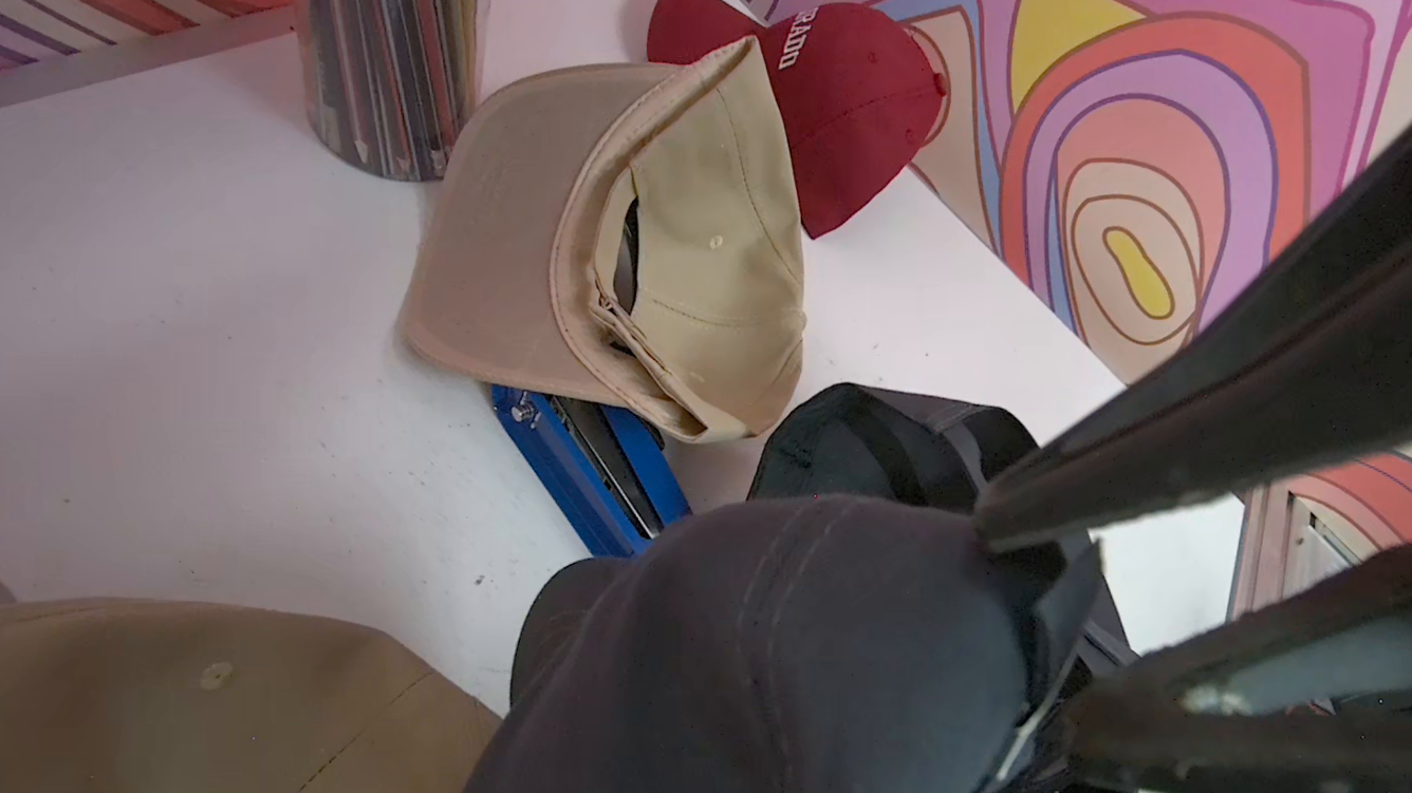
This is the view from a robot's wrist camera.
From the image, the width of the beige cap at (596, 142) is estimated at 22 cm.
